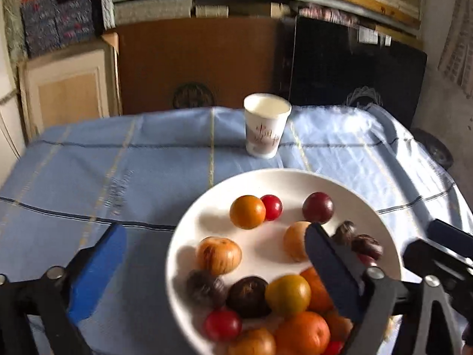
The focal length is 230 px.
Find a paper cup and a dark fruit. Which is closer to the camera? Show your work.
Paper cup: at (267, 112), depth ≈ 34.3 cm
Dark fruit: at (246, 300), depth ≈ 17.5 cm
Depths: 17.5 < 34.3
Closer to the camera: dark fruit
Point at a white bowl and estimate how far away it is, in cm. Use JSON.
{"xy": [265, 259], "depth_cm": 23.2}
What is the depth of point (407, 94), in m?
1.04
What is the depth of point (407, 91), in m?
1.02
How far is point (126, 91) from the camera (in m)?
1.11
